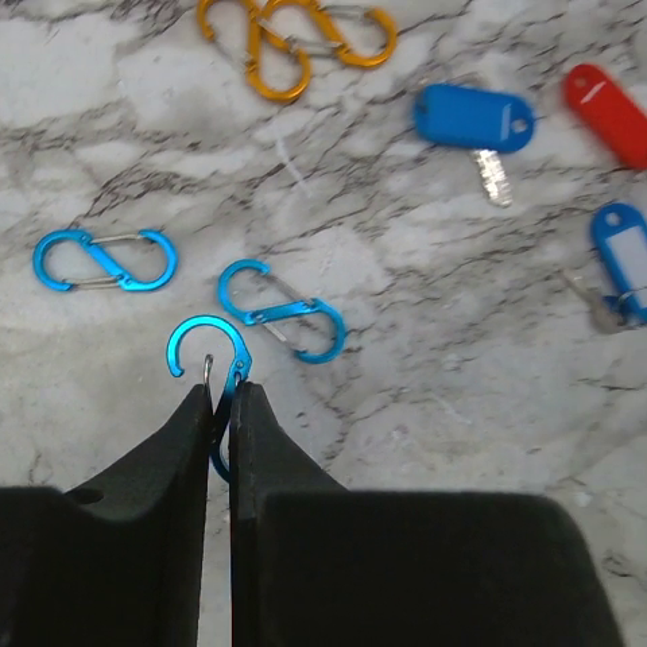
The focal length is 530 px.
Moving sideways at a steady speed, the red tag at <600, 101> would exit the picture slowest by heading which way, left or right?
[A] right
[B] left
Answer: B
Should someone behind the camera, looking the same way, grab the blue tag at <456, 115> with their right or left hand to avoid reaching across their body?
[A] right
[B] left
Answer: A
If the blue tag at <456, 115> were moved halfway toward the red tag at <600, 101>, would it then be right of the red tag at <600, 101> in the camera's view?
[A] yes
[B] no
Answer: B
